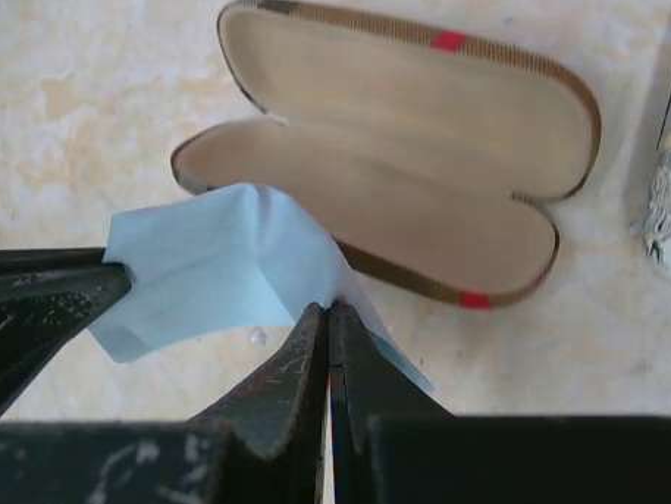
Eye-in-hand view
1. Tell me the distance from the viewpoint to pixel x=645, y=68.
Its depth is about 20.5cm.
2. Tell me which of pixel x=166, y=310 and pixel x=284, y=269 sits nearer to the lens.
Pixel x=284, y=269 is closest.
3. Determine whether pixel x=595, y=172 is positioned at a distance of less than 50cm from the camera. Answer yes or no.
Yes
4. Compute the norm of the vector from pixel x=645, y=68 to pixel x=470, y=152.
About 7.0cm, straight-line.
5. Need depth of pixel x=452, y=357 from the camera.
Looks like 23.2cm.
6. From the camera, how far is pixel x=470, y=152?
The depth is 23.3cm.
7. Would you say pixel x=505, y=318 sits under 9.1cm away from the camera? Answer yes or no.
No
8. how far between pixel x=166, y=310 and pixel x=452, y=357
About 11.3cm, straight-line.
